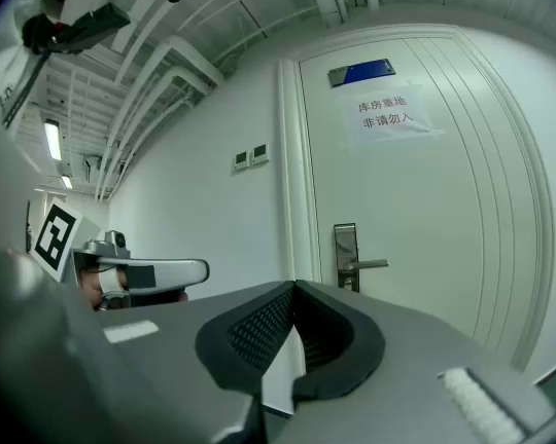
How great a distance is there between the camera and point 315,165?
0.533 m

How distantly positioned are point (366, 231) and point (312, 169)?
0.291 metres

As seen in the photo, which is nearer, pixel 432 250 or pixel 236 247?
pixel 432 250

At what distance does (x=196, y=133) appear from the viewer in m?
0.955

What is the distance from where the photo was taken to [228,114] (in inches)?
30.90

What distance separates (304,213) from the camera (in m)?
0.544

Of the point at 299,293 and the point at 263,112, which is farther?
the point at 263,112

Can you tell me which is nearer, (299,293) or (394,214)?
(299,293)

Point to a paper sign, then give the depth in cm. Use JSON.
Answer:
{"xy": [389, 115], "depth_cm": 38.4}

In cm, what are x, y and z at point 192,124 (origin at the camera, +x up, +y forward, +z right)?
(73.1, 100.3, -68.6)

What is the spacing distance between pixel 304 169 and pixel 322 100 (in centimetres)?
31.6

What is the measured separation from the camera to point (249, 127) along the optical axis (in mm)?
689

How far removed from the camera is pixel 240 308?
0.235 ft

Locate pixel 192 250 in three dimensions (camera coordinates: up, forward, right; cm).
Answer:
(-18.0, 91.4, -53.1)

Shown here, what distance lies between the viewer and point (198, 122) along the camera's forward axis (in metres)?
0.957

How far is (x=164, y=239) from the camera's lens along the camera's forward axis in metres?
1.143

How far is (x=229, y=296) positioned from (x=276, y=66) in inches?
40.85

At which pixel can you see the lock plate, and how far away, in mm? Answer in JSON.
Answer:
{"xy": [347, 256], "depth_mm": 470}

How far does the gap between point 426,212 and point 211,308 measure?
557 mm
